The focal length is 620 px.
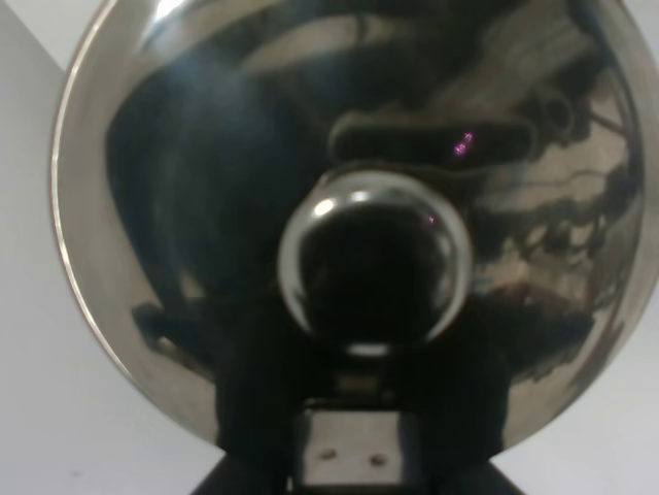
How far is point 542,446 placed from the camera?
28.9cm

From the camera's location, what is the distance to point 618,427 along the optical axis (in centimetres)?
25.4

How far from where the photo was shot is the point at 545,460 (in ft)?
0.961
